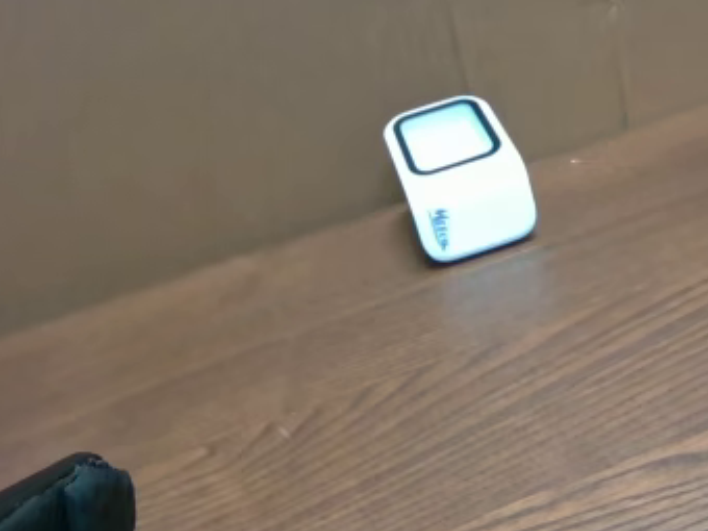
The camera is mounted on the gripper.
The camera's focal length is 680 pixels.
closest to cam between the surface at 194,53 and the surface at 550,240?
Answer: surface at 550,240
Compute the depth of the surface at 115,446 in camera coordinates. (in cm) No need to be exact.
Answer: 44
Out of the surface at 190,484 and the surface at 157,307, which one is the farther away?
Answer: surface at 157,307
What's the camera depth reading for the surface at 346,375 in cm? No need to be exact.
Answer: 43
